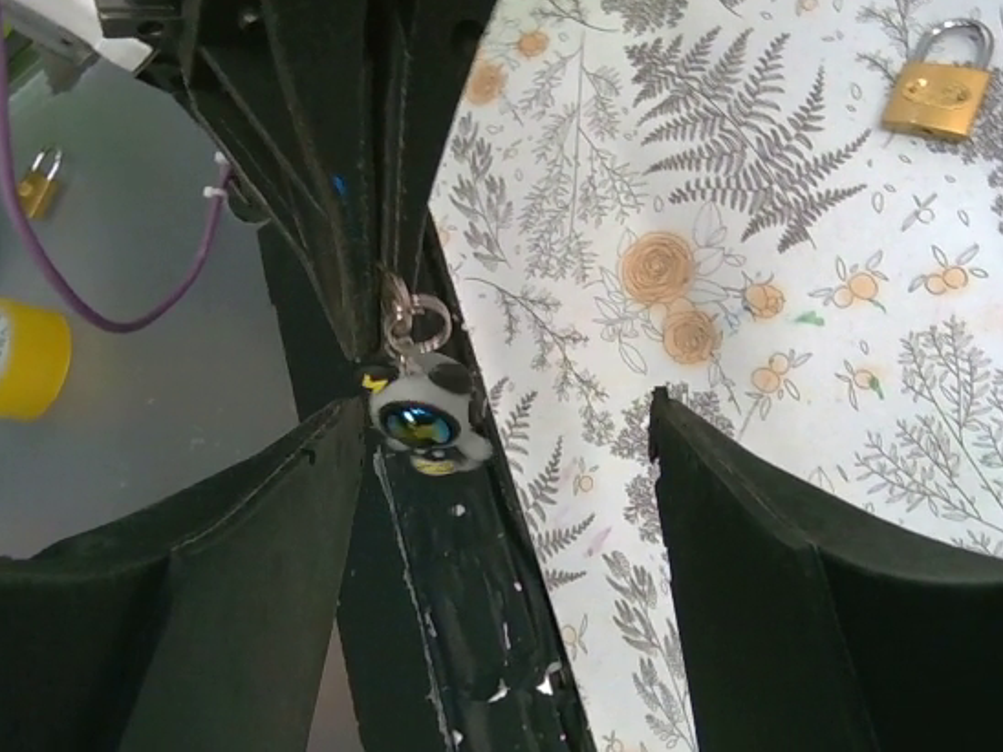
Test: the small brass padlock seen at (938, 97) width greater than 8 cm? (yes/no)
no
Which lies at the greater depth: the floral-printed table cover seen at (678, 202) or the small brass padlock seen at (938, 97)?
the floral-printed table cover
